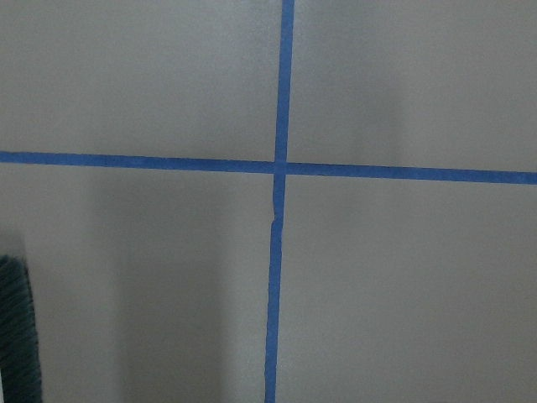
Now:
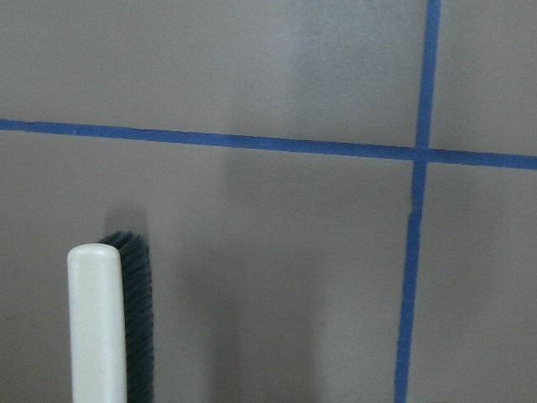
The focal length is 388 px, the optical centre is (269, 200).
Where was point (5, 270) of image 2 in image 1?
out of view
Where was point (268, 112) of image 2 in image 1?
[137, 132]
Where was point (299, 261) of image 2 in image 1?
[174, 272]
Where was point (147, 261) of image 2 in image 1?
[26, 281]
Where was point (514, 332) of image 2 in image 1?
[366, 321]
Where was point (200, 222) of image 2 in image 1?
[77, 240]
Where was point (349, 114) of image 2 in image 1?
[213, 132]
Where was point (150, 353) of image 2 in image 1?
[36, 370]
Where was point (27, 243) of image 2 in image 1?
out of view
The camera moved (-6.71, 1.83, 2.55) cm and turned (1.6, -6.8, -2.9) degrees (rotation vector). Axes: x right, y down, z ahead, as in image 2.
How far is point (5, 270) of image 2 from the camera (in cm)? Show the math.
In image 1: out of view, so can't triangulate
Depth by eye ≈ 34.1 cm
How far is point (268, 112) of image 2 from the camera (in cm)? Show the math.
In image 1: (137, 132)
Lens distortion: small
Corrected for the turn = (137, 132) rotated by (-1.6, 6.8, 2.9) degrees = (190, 140)
Disparity in x = 190 - 268 = -78 px
Pixels from centre = 190 - 269 = -79 px
Depth = (focal length * move right - pixels from centre * move ahead) / disparity = (388 * (-6.71) - (-79) * 2.55) / (-78) = (-2603.48 - (-201.45)) / (-78) = -2402.03 / (-78) = 30.8 cm
